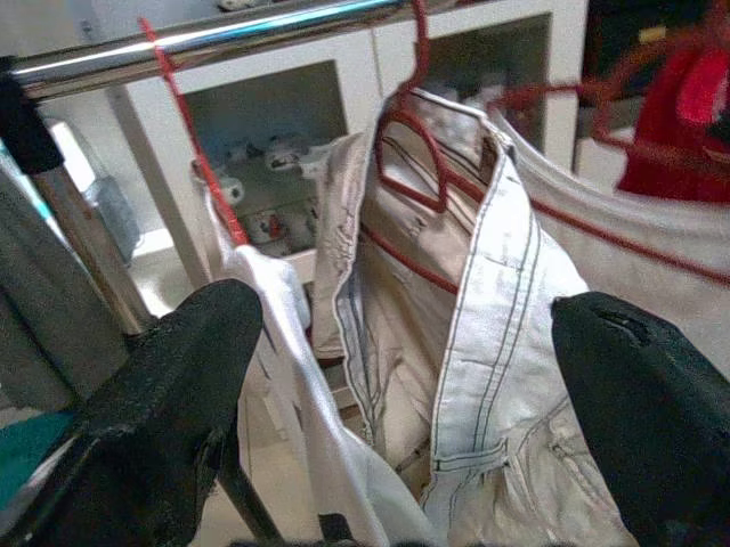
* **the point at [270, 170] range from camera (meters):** 0.890
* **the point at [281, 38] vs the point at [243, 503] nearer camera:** point at [281, 38]
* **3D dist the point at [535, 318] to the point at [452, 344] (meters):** 0.048
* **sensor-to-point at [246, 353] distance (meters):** 0.097
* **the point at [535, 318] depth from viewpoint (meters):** 0.257
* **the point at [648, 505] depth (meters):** 0.072
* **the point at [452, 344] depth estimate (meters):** 0.265
